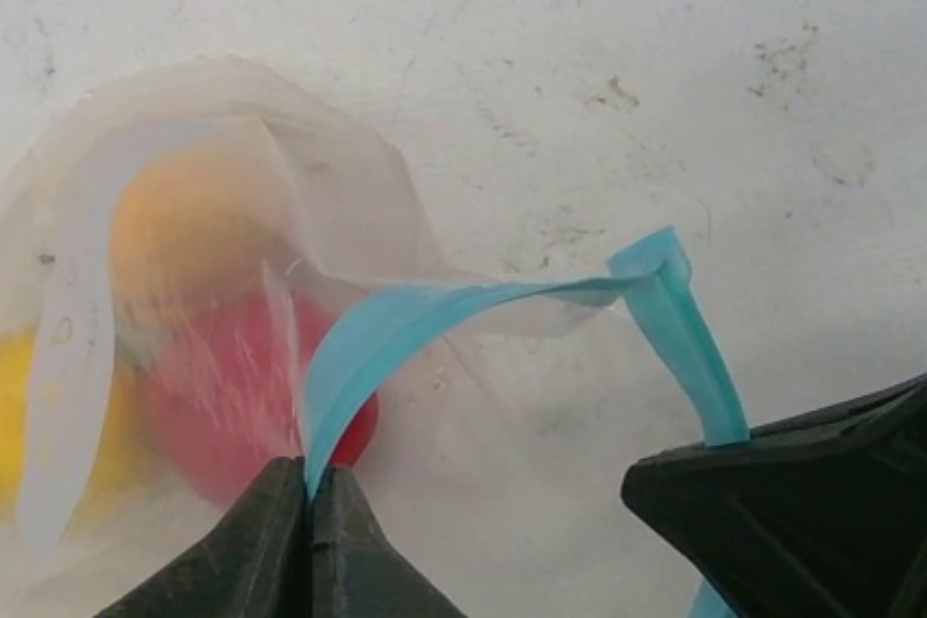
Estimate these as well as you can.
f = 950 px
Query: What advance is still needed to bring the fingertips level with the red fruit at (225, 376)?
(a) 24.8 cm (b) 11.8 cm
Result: (b)
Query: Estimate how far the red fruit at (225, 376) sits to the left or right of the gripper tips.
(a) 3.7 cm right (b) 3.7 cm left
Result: (b)
